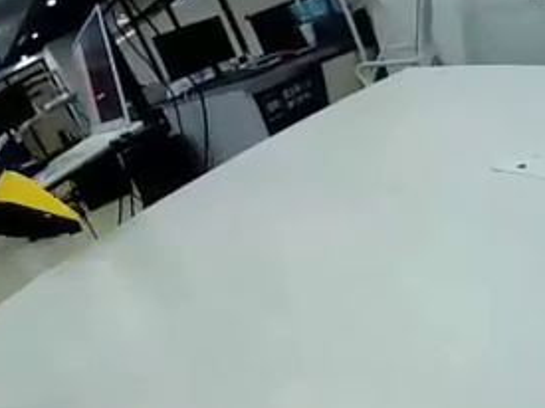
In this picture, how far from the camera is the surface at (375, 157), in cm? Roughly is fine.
54 centimetres
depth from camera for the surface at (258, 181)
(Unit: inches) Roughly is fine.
23 inches
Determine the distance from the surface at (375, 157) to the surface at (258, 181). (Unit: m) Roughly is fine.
0.17 metres
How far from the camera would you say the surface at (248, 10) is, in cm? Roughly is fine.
399 centimetres
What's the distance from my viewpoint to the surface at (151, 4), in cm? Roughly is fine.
477 centimetres
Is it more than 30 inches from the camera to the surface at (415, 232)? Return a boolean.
false
